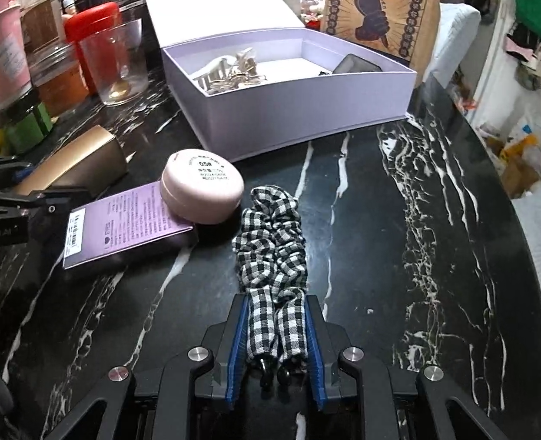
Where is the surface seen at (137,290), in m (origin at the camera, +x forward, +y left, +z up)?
(0.133, 0.075, -0.039)

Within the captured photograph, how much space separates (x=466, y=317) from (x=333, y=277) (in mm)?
88

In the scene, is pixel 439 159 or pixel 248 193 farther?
pixel 439 159

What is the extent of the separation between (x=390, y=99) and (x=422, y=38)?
0.14 metres

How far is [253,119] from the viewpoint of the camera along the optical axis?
0.597 ft

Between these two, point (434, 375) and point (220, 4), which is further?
point (220, 4)

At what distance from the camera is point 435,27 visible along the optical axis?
0.24m

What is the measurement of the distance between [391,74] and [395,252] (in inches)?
6.74

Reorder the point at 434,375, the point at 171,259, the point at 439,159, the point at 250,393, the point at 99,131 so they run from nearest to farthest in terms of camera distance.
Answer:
1. the point at 434,375
2. the point at 250,393
3. the point at 171,259
4. the point at 99,131
5. the point at 439,159

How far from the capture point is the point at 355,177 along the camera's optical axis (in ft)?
0.63

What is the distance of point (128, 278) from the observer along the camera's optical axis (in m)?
0.14

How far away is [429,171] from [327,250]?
130mm

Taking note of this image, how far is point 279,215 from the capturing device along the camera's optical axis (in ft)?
0.45

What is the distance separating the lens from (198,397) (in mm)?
60

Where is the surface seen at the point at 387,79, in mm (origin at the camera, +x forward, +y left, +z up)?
(209, -109, 133)

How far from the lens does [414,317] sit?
122 millimetres

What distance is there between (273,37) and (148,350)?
409 millimetres

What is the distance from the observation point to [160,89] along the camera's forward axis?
31.6 cm

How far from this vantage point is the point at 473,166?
0.21m

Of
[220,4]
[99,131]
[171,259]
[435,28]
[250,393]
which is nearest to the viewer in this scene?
[250,393]

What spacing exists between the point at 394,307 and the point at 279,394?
7.4 cm

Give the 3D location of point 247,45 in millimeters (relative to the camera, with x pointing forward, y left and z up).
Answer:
(326, 35, 253)

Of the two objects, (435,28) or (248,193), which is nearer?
(248,193)
